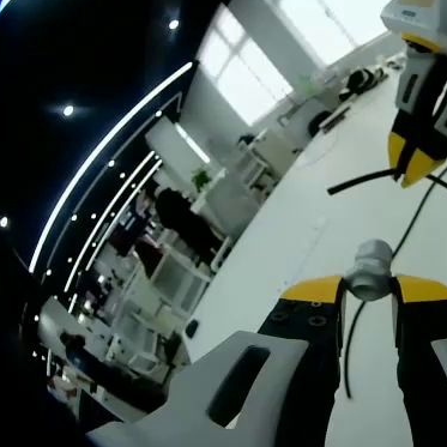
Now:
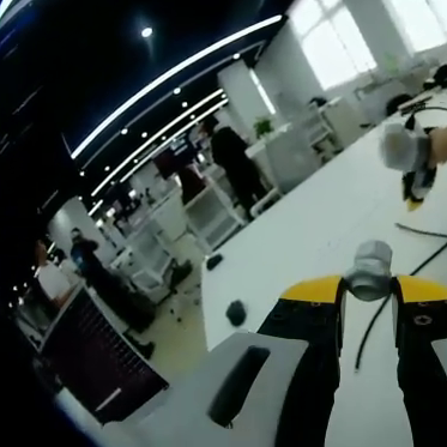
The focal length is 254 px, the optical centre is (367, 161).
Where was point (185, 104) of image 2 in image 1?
[123, 175]
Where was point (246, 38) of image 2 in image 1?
[164, 93]
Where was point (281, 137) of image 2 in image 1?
[219, 184]
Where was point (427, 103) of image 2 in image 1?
[346, 114]
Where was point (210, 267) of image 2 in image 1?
[190, 335]
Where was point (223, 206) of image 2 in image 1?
[185, 269]
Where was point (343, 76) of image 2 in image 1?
[263, 107]
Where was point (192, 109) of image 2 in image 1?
[131, 178]
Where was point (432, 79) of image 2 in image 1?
[346, 89]
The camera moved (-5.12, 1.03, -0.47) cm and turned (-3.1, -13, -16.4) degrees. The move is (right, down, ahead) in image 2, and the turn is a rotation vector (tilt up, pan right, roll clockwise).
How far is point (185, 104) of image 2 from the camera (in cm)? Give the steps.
Same point in image 1: (123, 175)
Lens distortion: too large to triangulate
Depth by eye ≈ 500.7 cm
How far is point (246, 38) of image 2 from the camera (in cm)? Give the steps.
Same point in image 1: (164, 93)
Lens distortion: too large to triangulate
Depth by eye ≈ 426.6 cm
